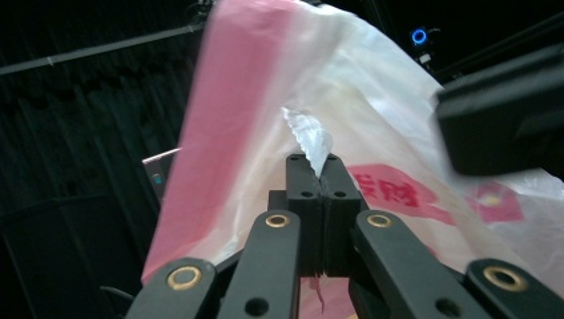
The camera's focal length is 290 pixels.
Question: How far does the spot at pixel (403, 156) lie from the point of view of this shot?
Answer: 15 cm from the camera.

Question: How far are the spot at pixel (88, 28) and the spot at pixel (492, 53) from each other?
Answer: The distance is about 235 cm.

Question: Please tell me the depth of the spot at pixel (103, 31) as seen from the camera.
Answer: 198 cm or so.

